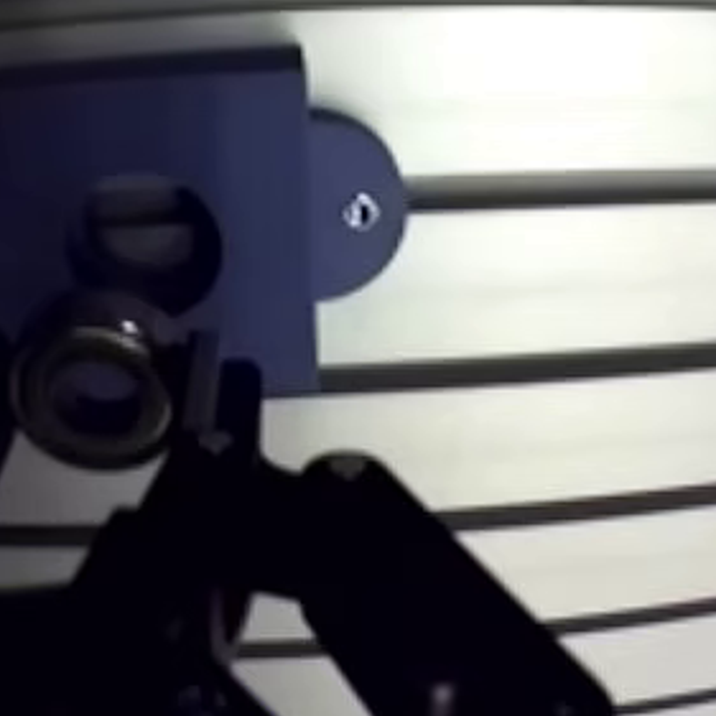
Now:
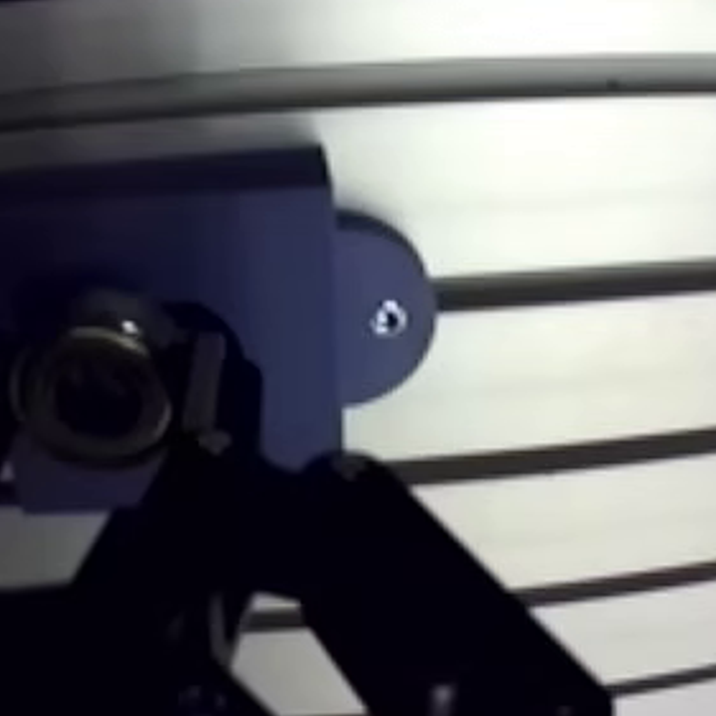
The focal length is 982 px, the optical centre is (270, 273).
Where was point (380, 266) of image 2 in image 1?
[353, 161]
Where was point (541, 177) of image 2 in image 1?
[509, 82]
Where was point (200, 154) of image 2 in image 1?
[183, 51]
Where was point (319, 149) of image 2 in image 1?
[296, 48]
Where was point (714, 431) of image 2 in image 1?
[685, 350]
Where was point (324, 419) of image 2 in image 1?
[297, 314]
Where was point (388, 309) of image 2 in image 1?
[362, 202]
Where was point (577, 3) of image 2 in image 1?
out of view
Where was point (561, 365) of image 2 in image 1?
[531, 271]
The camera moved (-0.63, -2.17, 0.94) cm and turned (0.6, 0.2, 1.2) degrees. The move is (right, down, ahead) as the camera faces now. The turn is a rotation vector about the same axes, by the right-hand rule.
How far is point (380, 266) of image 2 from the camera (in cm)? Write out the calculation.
Same point in image 1: (353, 161)
Lens distortion: small
With the camera's turn undone = (353, 161) rotated by (-0.6, -0.2, -1.2) degrees = (347, 170)
Parallax in y = 170 − 266 = -96 px
Pixels from centre = 170 − 273 = -103 px
Depth = (focal length × move down − pixels from centre × move ahead) / parallax = (982 × (-2.17) − (-103) × 0.94) / (-96) = (-2130.94 − (-96.82)) / (-96) = -2034.12 / (-96) = 21.2 cm
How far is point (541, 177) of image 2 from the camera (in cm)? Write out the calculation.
Same point in image 1: (509, 82)
Lens distortion: too large to triangulate
Depth by eye ≈ 21.0 cm
